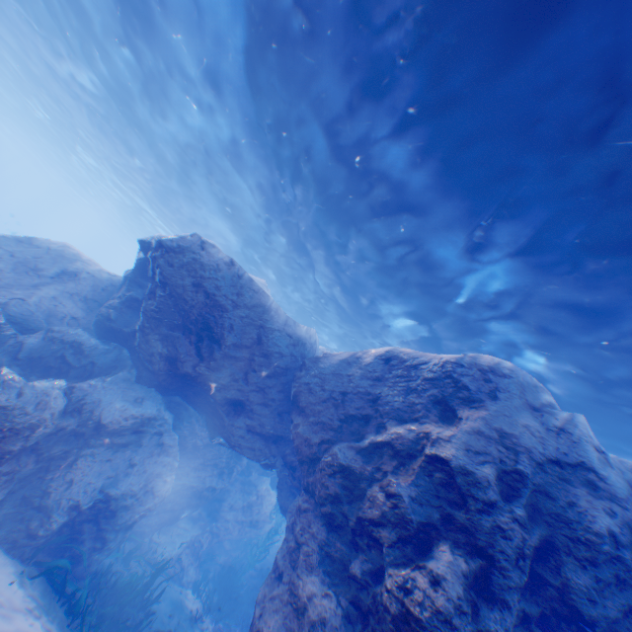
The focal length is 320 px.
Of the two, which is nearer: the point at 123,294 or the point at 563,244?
the point at 563,244

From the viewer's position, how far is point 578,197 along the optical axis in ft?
19.2

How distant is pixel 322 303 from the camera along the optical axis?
1830 centimetres

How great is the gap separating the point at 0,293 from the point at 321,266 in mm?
10774

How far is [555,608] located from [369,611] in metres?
2.56

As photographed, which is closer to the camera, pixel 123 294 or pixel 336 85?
pixel 336 85

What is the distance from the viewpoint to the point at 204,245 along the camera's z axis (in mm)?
7887

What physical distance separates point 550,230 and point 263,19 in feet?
25.9

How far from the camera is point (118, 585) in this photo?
8.01 m

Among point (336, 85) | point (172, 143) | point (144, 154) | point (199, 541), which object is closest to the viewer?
point (336, 85)

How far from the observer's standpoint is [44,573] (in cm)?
625

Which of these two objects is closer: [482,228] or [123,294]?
[482,228]

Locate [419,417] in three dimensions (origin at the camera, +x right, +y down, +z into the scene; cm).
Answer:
(203, 199, 620)

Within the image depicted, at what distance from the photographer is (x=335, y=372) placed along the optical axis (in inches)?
308

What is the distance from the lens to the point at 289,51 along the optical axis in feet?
24.2

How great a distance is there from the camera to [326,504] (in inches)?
236

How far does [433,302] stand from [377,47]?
7596 millimetres

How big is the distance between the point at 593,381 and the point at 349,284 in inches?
355

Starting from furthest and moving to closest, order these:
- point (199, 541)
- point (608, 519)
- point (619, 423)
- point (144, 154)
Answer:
point (144, 154), point (199, 541), point (619, 423), point (608, 519)

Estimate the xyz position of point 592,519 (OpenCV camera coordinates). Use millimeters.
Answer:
(3930, 2904, 4500)

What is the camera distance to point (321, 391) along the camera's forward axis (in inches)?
300

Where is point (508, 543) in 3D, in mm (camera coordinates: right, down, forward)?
(2616, 3101, 4305)

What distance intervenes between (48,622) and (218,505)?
798cm
